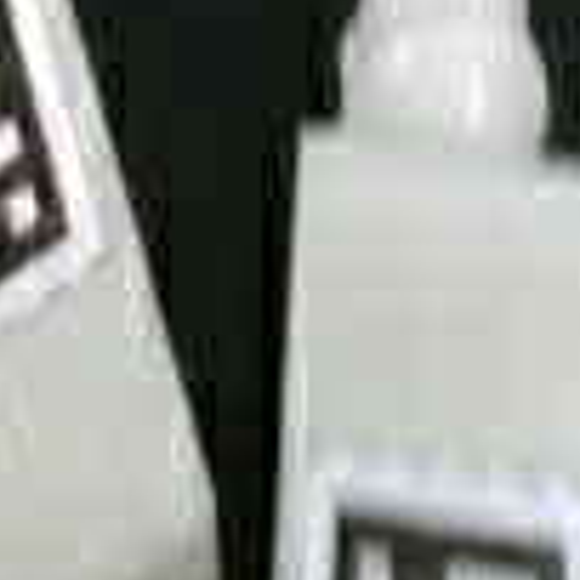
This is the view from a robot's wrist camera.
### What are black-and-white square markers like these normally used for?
Visual tracking by a camera.

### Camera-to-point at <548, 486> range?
75mm

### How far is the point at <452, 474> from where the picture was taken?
76mm

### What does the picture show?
A blurry close-up of two pale grey-white parts with black-and-white square markers on them, against a dark background.

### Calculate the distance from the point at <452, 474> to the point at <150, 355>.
30mm

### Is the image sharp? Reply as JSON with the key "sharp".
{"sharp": false}

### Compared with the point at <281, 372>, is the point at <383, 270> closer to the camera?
yes

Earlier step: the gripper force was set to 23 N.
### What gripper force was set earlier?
The gripper force was set to 23 N.

